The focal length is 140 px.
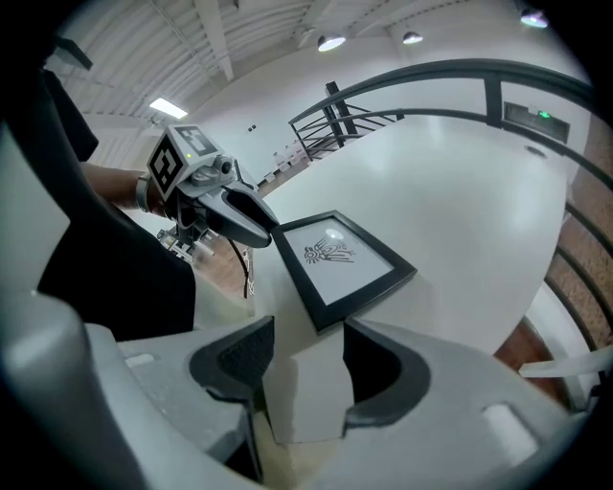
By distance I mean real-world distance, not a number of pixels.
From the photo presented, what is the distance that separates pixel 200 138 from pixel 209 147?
23 millimetres

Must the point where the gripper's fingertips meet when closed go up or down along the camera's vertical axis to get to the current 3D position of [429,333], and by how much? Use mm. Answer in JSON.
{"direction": "down", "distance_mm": 21}

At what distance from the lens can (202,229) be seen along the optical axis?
198 millimetres

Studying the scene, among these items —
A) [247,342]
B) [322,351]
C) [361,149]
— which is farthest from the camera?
[361,149]

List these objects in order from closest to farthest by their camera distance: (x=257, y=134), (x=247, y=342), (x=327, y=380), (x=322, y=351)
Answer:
(x=247, y=342) < (x=327, y=380) < (x=322, y=351) < (x=257, y=134)

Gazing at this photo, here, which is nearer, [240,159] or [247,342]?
[247,342]

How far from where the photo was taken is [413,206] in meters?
0.17

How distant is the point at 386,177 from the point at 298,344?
0.993 ft

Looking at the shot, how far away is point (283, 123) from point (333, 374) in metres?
3.93

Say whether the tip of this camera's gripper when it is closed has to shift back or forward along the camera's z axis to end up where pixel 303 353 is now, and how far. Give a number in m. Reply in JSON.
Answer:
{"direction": "forward", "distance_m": 0.028}

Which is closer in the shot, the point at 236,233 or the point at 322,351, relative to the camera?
the point at 322,351

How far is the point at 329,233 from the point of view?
0.642 feet

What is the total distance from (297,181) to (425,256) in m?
0.40

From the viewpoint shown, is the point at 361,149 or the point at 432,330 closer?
the point at 432,330

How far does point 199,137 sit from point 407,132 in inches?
20.68

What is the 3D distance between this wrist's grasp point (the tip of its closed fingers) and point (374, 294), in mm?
73

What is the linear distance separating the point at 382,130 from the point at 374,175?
1.095 ft

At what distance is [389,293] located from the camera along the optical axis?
131 millimetres

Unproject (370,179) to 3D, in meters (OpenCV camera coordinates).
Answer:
(0.124, -0.134, 0.258)

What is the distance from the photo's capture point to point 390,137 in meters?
0.34

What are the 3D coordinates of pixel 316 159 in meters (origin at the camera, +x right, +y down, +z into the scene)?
(0.168, -1.590, 2.387)

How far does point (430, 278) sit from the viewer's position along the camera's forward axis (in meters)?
0.12

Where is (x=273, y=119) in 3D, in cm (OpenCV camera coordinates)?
(-75.3, -286.2, 257.8)

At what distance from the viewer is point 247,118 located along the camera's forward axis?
2430 mm

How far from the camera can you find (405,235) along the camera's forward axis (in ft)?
0.52

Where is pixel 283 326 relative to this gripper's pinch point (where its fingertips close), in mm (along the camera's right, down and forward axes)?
(-23, 46, 59)

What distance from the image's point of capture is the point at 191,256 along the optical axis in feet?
9.37
